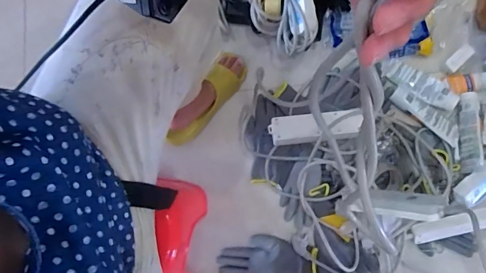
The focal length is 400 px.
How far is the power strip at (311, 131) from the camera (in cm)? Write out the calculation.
Endpoints: (268, 131), (362, 121)
Actual size ≈ 20.3 cm
Apparent size = √((362 − 268)² + (131 − 121)²) = 95 px
Depth = focal length × actual size / apparent size = 400 × 20.3 / 95 = 85.5 cm
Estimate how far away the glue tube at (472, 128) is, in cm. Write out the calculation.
Endpoints: (466, 92), (472, 172)
Actual size ≈ 17.3 cm
Apparent size = √((472 − 466)² + (172 − 92)²) = 80 px
Depth = focal length × actual size / apparent size = 400 × 17.3 / 80 = 86.5 cm
